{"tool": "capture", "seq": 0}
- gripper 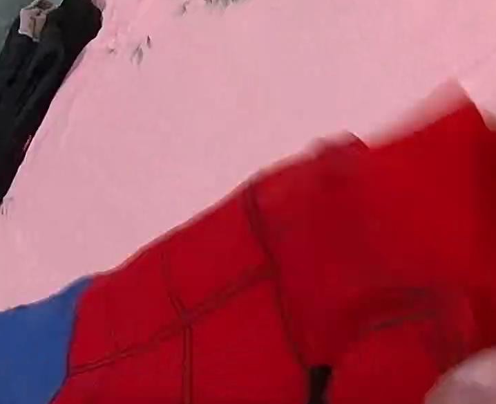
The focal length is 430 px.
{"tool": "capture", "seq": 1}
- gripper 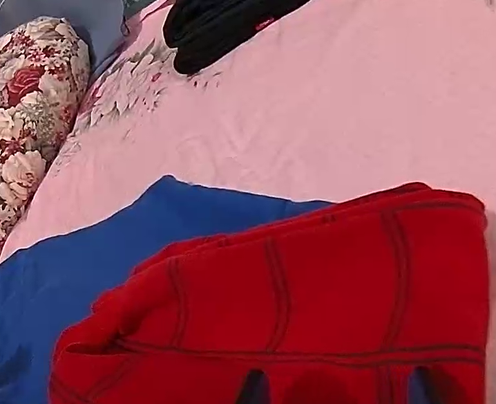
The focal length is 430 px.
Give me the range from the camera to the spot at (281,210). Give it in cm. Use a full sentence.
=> Measured from the camera, the spot at (281,210) is 20.7 cm away.
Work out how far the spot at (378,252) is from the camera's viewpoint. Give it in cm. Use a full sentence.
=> In camera coordinates, the spot at (378,252) has a depth of 14.4 cm.
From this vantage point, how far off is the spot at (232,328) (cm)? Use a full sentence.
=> The distance between the lens and the spot at (232,328) is 16.1 cm.
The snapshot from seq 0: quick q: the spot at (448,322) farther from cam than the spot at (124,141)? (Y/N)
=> N
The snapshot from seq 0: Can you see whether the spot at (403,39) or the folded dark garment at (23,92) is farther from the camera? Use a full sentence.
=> Given the spot at (403,39) and the folded dark garment at (23,92), the farther one from the lens is the folded dark garment at (23,92).
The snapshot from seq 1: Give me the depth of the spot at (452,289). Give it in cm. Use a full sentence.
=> The z-distance from the camera to the spot at (452,289) is 12.4 cm.
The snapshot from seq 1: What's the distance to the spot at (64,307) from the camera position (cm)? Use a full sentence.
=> The spot at (64,307) has a depth from the camera of 27.8 cm.
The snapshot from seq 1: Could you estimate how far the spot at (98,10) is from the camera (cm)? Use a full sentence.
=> Along the camera's viewing axis, the spot at (98,10) is 63.6 cm out.
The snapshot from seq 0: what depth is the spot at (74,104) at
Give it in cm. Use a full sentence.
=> The spot at (74,104) has a depth from the camera of 45.4 cm.
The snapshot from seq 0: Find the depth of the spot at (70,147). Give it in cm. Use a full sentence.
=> The z-distance from the camera to the spot at (70,147) is 41.1 cm.
